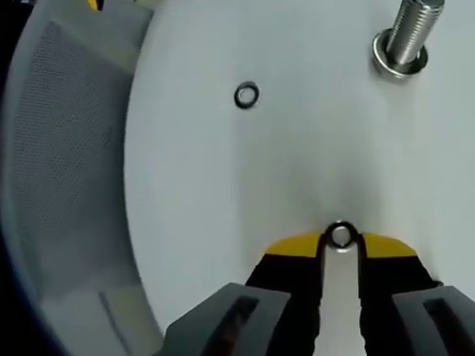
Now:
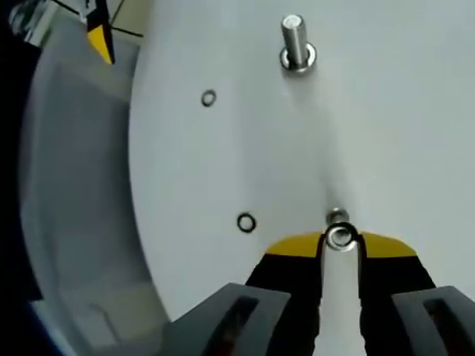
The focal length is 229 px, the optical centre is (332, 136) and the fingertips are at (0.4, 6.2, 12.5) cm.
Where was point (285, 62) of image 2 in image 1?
[380, 58]
